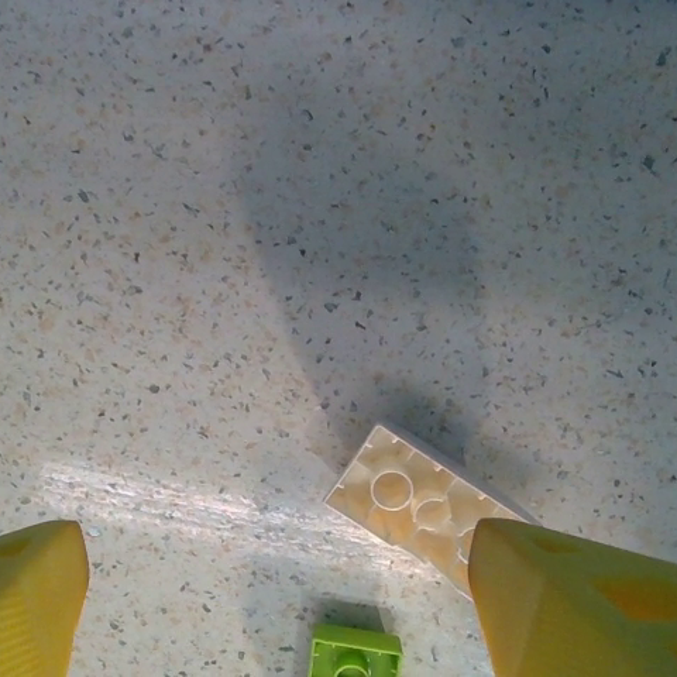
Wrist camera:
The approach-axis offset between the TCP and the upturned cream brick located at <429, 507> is 6.5 centimetres.
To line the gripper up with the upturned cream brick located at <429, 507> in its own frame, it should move 4.9 centimetres to the right and 5.0 centimetres down.
